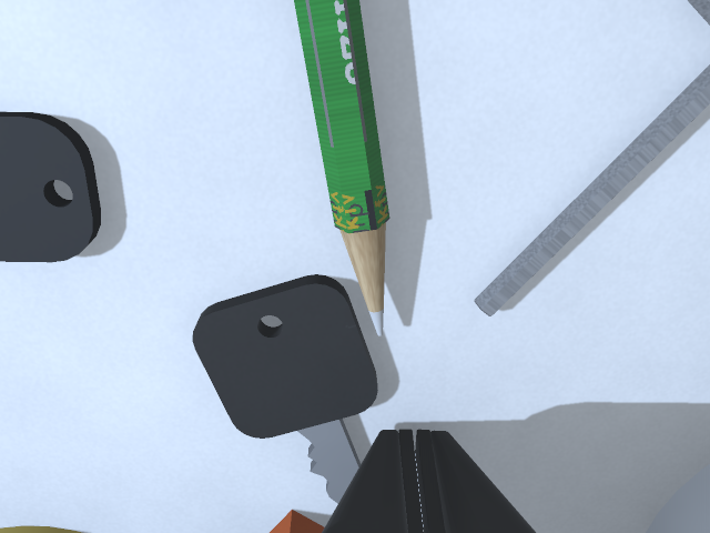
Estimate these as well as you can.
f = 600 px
How much distance separates the camera from the spot at [703, 253] in metres? Answer in JSON.
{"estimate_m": 0.093}
distance the spot at [703, 253] and the spot at [401, 307]
(Unit: metres) Answer in JSON.
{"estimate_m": 0.048}
what is distance of the spot at [272, 303] to the camera
(Unit: metres) Answer in JSON.
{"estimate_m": 0.092}
